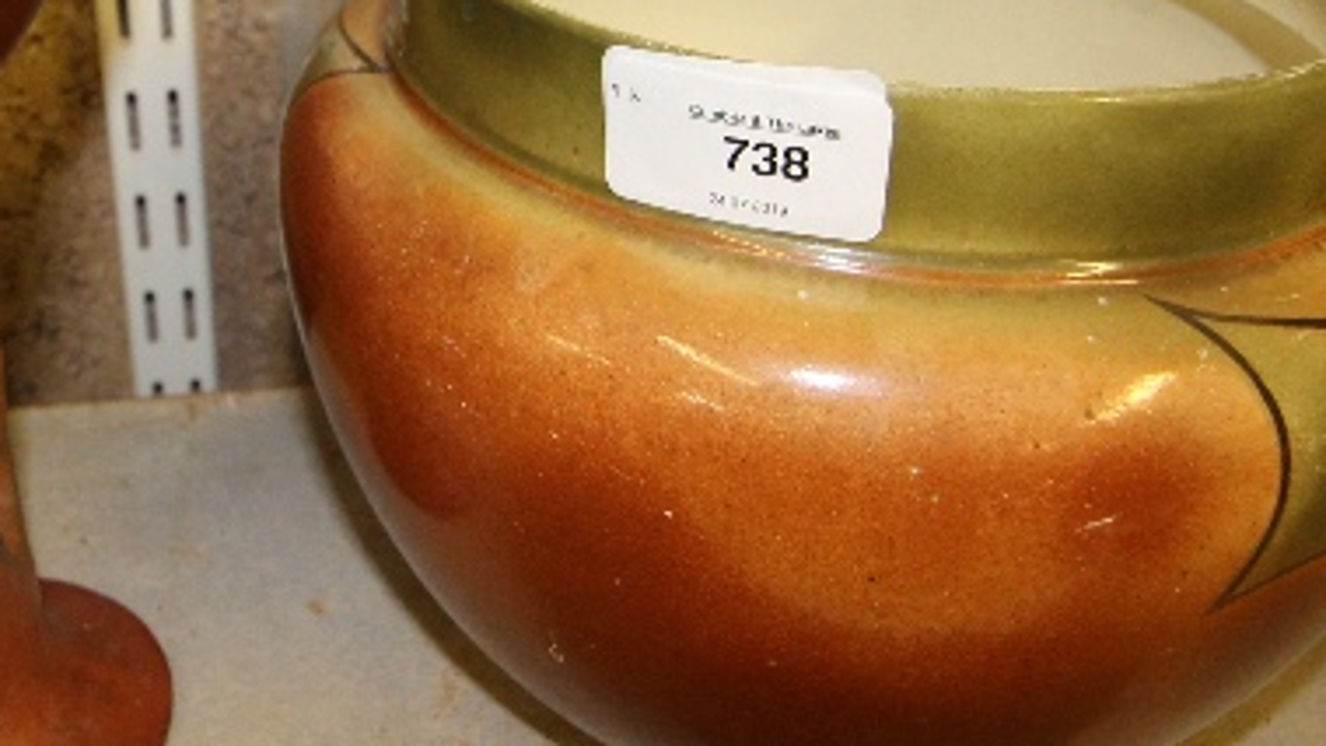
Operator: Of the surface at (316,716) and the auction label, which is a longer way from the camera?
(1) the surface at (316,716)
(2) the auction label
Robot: (1) the surface at (316,716)
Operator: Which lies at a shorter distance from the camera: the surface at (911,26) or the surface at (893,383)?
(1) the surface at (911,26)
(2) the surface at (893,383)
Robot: (2) the surface at (893,383)
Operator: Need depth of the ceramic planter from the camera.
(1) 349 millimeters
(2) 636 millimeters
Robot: (1) 349 millimeters
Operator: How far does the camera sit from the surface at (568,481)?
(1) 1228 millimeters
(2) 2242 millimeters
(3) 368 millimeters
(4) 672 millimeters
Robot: (3) 368 millimeters
